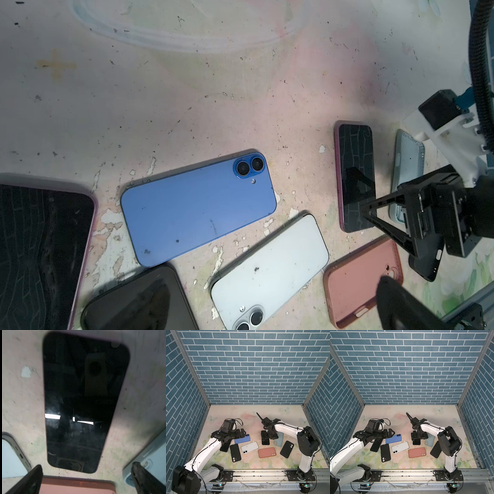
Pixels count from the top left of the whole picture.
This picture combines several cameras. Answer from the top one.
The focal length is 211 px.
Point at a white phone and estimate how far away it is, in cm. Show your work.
Location: (272, 272)
Edges: (219, 314), (323, 238)
Apparent size = √((323 - 219)² + (314 - 238)²) = 129 px
True size ≈ 14.6 cm
Depth = focal length · true size / apparent size = 211 · 14.6 / 129 = 23.9 cm
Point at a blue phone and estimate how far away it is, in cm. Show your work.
Location: (199, 206)
Edges: (189, 169), (210, 241)
Apparent size = √((210 - 189)² + (241 - 169)²) = 75 px
True size ≈ 7.2 cm
Depth = focal length · true size / apparent size = 211 · 7.2 / 75 = 20.3 cm
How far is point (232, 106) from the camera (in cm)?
24.6
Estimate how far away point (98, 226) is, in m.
0.183
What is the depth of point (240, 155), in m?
0.246
